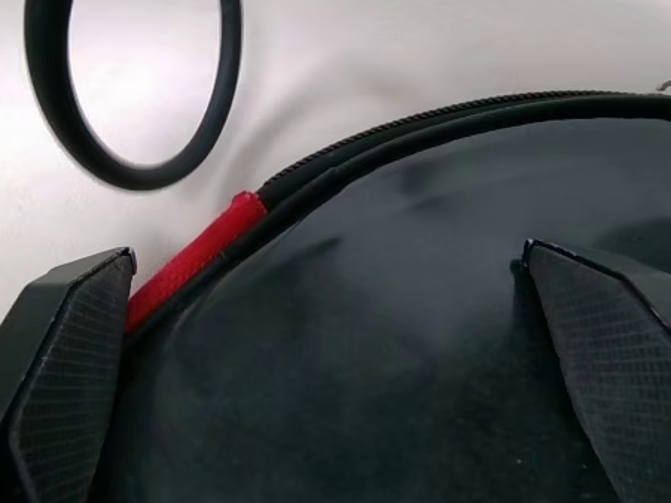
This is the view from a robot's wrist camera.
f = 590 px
Operator: How much farther into the scene does pixel <400, 365> lie than pixel <659, 343>, in centimeters?
Robot: 2.5
Operator: I'd like the distance from the camera to pixel <438, 381>. (in centimeters)
Robot: 9.8
Operator: distance camera pixel <283, 252>
(in centimeters)
Robot: 10.1
